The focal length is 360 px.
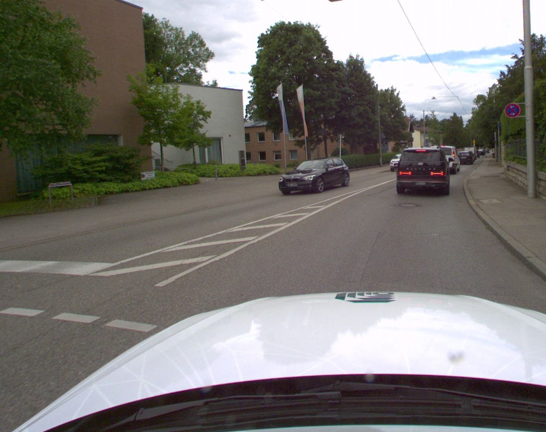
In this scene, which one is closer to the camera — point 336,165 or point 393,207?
point 393,207

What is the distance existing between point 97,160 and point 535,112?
57.6 feet

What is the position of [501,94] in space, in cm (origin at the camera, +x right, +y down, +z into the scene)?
(2018, -1041, 2727)

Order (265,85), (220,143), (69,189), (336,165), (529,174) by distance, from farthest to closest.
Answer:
(220,143), (265,85), (69,189), (336,165), (529,174)

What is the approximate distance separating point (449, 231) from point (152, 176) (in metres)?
16.9

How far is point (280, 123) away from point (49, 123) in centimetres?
2314

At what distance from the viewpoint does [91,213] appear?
41.4 feet

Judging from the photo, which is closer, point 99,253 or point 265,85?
point 99,253

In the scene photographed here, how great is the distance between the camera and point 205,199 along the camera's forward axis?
14.9 meters

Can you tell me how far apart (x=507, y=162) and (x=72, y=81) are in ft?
54.4

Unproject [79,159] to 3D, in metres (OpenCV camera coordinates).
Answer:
(-7.93, -2.55, 17.63)

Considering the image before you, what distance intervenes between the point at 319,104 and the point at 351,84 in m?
5.21

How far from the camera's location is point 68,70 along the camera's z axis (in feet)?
42.4

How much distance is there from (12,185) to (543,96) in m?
20.3

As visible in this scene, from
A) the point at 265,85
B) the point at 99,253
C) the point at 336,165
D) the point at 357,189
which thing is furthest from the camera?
the point at 265,85

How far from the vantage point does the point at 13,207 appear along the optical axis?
15.3 metres

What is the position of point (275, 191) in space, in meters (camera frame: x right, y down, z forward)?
(0.24, -1.09, 16.73)

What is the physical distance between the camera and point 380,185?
52.2 feet

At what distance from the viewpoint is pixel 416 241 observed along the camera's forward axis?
606 cm

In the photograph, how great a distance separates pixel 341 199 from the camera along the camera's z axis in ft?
38.6

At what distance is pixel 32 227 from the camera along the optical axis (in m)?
10.7

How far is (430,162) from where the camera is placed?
36.2 feet
